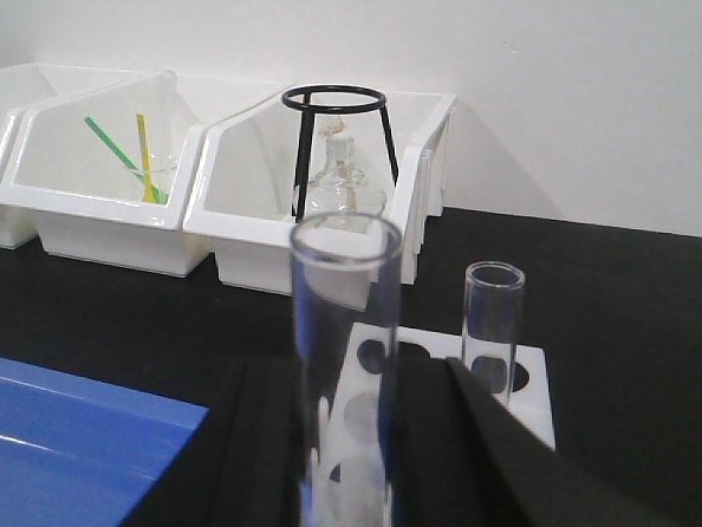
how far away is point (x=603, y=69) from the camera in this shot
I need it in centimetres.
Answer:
49.6 centimetres
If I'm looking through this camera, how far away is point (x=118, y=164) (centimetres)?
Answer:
54.0 centimetres
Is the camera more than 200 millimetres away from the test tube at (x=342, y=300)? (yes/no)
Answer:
No
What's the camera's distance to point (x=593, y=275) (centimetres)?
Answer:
46.7 centimetres
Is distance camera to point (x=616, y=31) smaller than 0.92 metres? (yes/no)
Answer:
Yes
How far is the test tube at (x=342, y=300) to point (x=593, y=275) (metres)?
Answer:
0.422 metres
